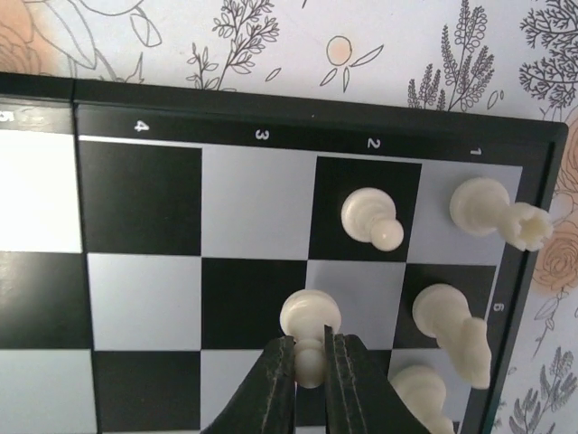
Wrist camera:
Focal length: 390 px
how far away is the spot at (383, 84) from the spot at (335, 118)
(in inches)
1.0in
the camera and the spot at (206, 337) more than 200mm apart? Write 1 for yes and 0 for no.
0
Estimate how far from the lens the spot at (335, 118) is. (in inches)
4.2in
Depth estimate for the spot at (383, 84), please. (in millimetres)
122mm
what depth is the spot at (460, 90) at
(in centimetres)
12.4cm
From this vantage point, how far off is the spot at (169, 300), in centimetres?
11.9cm
